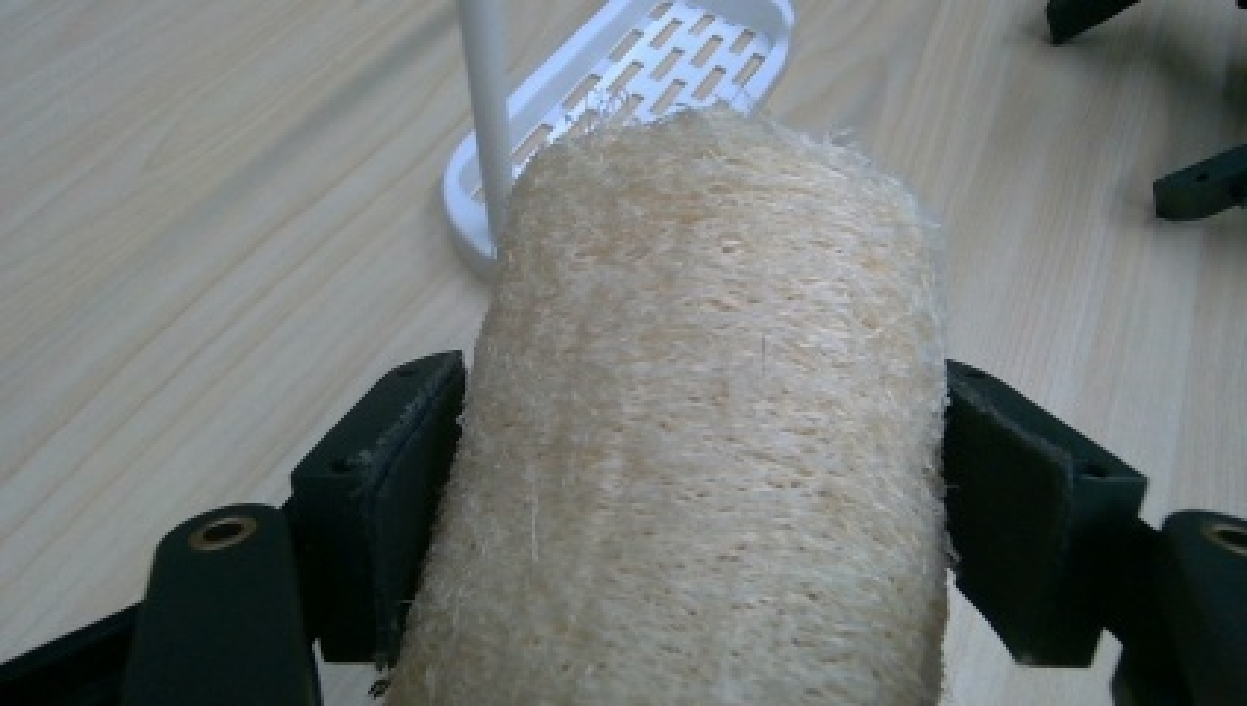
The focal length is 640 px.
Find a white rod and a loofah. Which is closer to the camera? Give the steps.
White rod: pixel (492, 92), depth ~ 13.4 cm
Loofah: pixel (686, 557), depth ~ 5.8 cm
Depths: 5.8 < 13.4
Closer to the camera: loofah
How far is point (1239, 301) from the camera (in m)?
0.215
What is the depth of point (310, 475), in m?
0.064
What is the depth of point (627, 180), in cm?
7.3
